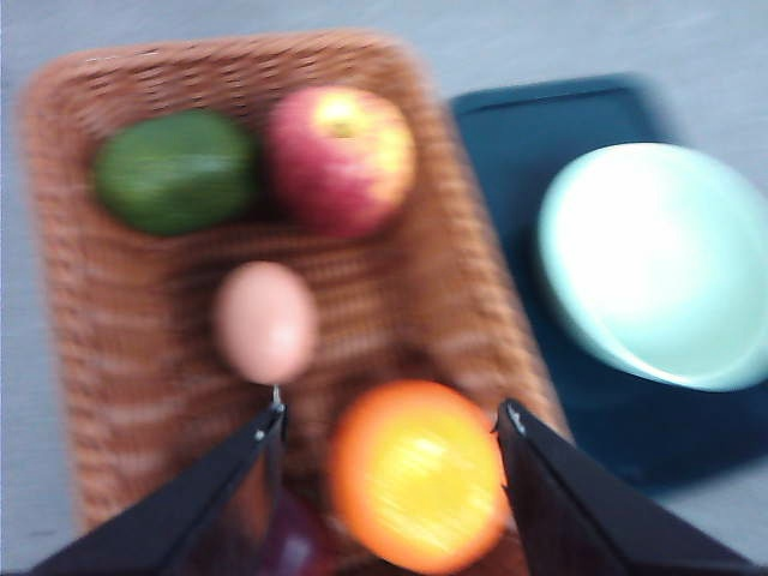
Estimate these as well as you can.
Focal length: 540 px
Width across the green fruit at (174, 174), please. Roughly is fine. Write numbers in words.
seventy-six millimetres
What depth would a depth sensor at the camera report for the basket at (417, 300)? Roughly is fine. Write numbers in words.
three hundred eight millimetres
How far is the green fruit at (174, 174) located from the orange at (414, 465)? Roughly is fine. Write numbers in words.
one hundred seventy-one millimetres
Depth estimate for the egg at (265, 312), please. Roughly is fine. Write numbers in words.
two hundred fifty-five millimetres
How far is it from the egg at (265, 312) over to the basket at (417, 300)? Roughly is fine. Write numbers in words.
ninety millimetres
